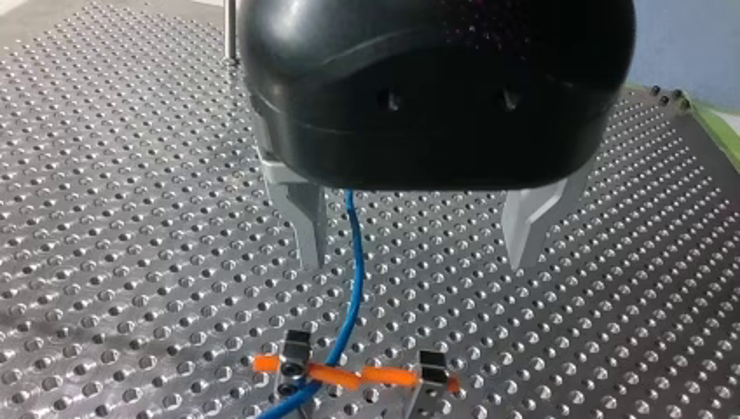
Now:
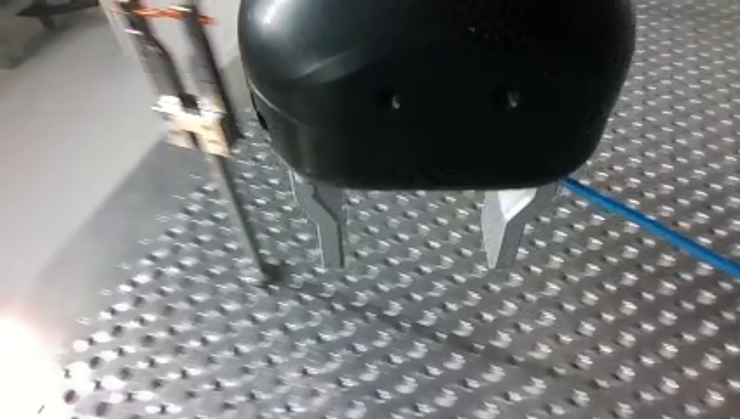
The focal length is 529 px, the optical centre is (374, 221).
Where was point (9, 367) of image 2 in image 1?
out of view
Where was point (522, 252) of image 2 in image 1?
[141, 249]
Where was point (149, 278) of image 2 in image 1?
out of view
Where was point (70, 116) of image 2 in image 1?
out of view
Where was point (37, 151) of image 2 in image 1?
out of view
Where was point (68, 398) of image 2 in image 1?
out of view
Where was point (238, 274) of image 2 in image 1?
out of view
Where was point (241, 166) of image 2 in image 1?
out of view
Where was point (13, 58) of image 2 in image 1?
out of view
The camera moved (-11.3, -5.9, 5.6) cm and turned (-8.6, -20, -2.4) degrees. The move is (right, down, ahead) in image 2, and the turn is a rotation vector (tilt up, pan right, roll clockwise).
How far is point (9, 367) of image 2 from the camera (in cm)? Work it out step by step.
In image 1: out of view, so can't triangulate
Estimated depth ≈ 28.5 cm
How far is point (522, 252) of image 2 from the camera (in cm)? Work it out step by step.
In image 1: (141, 249)
Lens distortion: small
With the camera's turn undone = (141, 249) rotated by (8.6, 20, 2.4) degrees = (340, 164)
Shift in x = 340 − 522 = -182 px
Pixels from centre = 340 − 374 = -34 px
Depth = (focal length × move right − pixels from centre × move ahead) / shift = (529 × (-11.3) − (-34) × 5.6) / (-182) = (-5977.7 − (-190.4)) / (-182) = -5787.3 / (-182) = 31.8 cm
